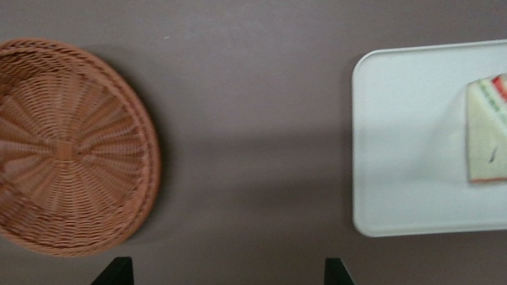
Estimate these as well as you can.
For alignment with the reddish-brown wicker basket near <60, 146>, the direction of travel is left.
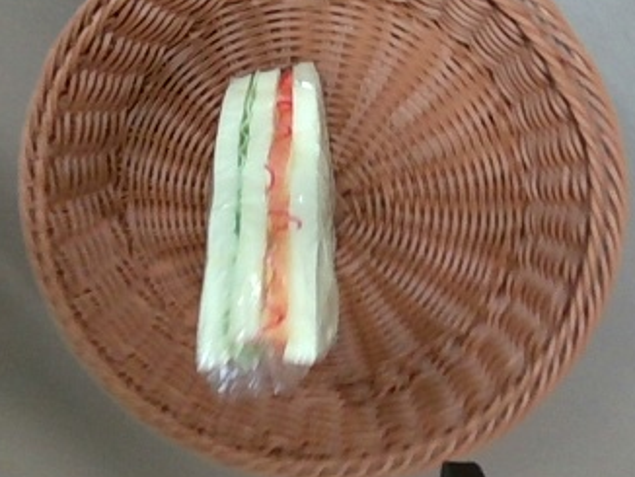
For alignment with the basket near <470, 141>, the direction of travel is right.
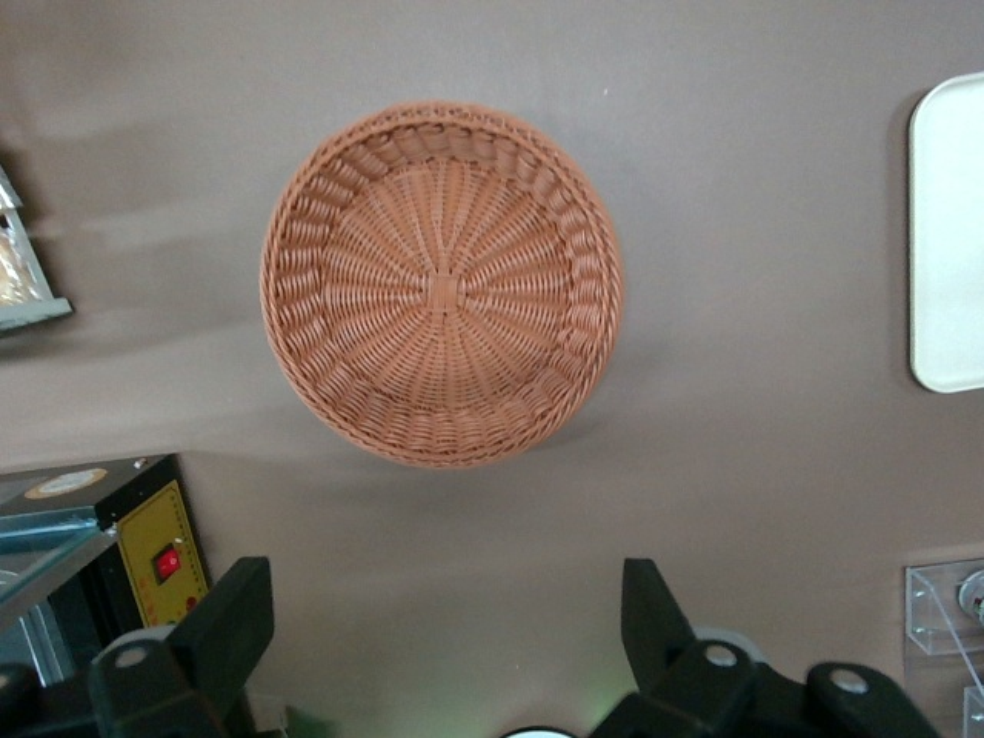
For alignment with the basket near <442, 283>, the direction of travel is left.
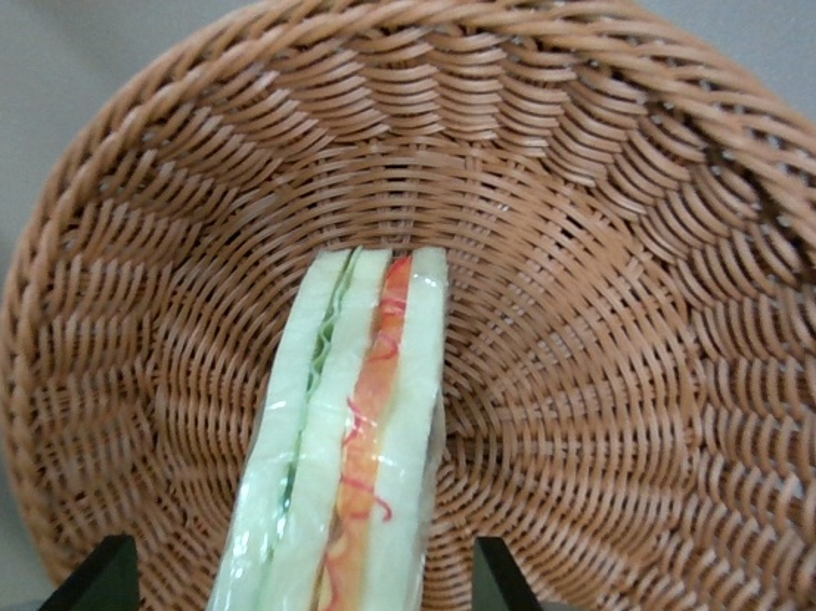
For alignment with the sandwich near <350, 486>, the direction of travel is right.
